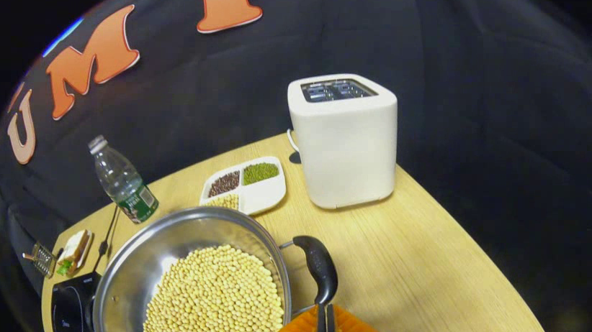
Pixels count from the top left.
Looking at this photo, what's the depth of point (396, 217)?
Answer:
Roughly 25.0 centimeters.
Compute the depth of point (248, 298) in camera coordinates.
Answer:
Looks like 19.0 centimeters.
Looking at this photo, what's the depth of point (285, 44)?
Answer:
Roughly 51.7 centimeters from the viewpoint.
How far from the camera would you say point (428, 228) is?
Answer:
Maybe 22.2 centimeters.
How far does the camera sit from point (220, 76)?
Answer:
The camera is 51.3 centimeters from point (220, 76).
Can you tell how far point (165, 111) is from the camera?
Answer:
Its depth is about 50.5 centimeters.
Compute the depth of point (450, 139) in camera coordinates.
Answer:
Maybe 53.4 centimeters.
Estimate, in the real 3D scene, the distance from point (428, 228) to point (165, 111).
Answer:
~61.2 centimeters
